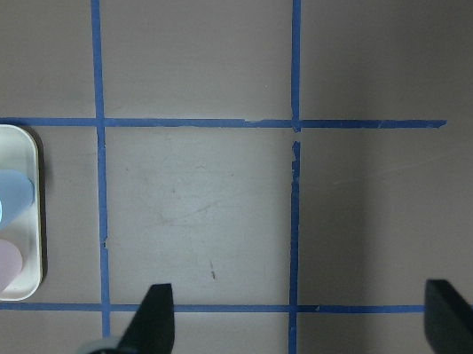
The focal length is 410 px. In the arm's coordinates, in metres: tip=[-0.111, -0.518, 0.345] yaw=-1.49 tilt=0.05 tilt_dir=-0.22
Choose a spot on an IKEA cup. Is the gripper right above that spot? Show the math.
IKEA cup: at (5, 189)
Where the gripper would land: (273, 171)
Error right in the picture ≈ -0.295 m
Error up in the picture ≈ -0.007 m
Picture right, in the arm's axes = (cos(yaw), sin(yaw)) = (cos(-1.49), sin(-1.49)) = (0.081, -0.997)
Picture up, in the arm's axes = (-sin(yaw), cos(yaw)) = (0.997, 0.081)
Move = error right × picture right + error up × picture up = -0.295 × (0.081, -0.997) + (-0.007) × (0.997, 0.081) = (-0.031, 0.294) m
New position = tip + move = (-0.111, -0.518) + (-0.031, 0.294) = (-0.142, -0.224) m
Length of the move = √((-0.031)² + 0.294²) = 0.296 m
Lined up (within 0.02 m)? 0.296 ≥ 0.02, so no
